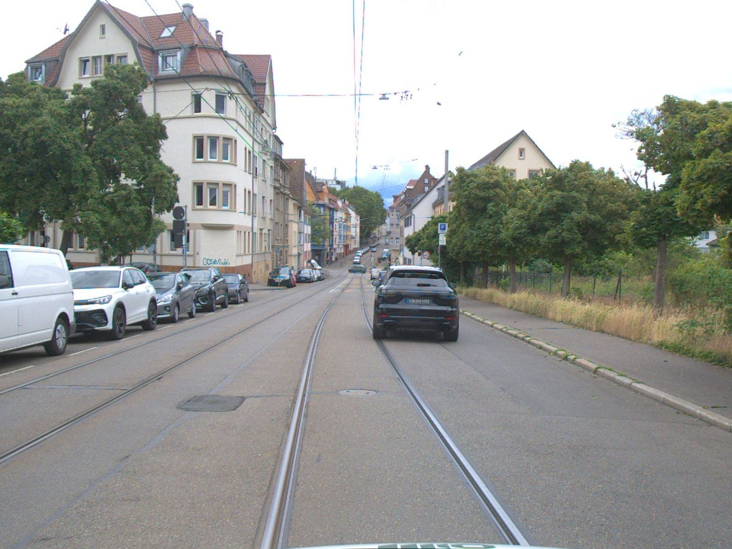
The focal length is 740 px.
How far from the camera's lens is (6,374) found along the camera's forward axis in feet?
38.1

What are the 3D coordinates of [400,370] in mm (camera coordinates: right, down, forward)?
(543, 1453, 11694)

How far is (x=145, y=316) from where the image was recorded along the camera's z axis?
1889 cm

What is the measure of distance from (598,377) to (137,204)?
2098cm

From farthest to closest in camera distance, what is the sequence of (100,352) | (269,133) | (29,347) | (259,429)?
(269,133) > (100,352) > (29,347) > (259,429)

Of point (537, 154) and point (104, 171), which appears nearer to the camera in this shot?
point (104, 171)

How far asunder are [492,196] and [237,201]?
1176 inches

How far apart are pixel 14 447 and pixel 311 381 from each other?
4942 millimetres

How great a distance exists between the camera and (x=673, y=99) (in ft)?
58.9

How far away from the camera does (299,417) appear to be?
8271 mm

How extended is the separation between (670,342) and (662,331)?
2.58 ft

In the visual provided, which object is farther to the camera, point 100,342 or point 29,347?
point 100,342

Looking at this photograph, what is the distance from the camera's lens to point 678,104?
701 inches

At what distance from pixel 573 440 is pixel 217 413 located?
12.6 ft

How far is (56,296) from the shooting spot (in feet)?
45.3

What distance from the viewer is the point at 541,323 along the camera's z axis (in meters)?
22.2

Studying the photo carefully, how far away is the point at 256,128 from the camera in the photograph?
222 feet

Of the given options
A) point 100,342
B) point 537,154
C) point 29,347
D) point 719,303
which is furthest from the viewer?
point 537,154

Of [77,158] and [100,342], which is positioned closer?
[100,342]

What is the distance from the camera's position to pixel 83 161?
27080 millimetres

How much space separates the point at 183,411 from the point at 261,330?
33.7ft

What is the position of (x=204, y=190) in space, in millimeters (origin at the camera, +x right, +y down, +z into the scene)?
(-11873, -5923, 54976)

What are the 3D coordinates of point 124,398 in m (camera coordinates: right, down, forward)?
(-2.92, 1.43, 9.08)
